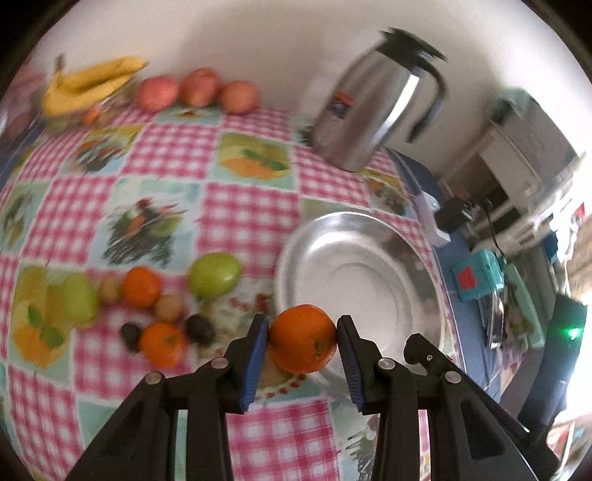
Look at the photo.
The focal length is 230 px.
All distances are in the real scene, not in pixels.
The direct distance between the point at column 433, row 199 and the point at column 303, row 237 works out to 35.4 cm.
The direct distance between the point at column 248, row 327 and the point at column 339, row 339 works out to 11.3 cm.
The direct distance between the point at column 295, row 410 and the point at column 249, row 266 works out to 14.9 cm.
The distance between the lens and the point at column 433, row 199 is 42.1 cm.
In camera coordinates, the point at column 249, row 266 has a depth of 22.6 cm.
In terms of distance to the camera, between the point at column 303, row 237 and the point at column 295, row 410 the larger belongs to the point at column 303, row 237.
